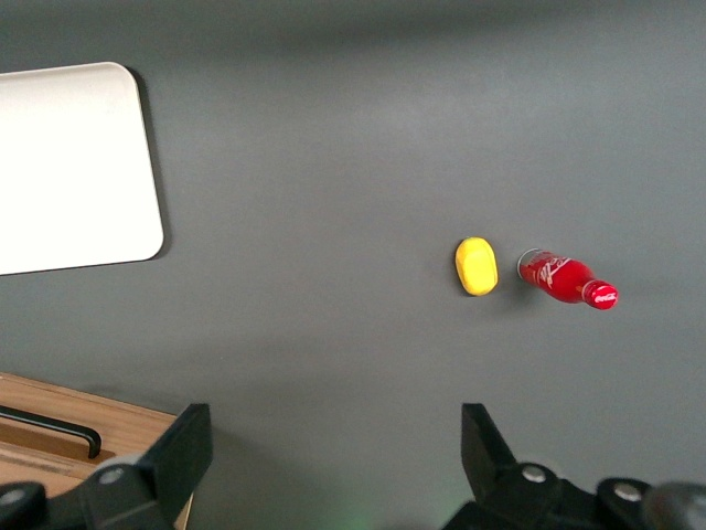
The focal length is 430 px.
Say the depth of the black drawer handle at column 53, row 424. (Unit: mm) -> 507 mm
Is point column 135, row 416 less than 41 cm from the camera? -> no
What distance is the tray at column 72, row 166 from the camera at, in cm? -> 58.0 cm
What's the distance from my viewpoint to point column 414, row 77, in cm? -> 56.8 cm
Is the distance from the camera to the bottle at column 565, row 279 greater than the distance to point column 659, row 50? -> no
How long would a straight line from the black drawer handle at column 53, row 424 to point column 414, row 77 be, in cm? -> 62.9 cm
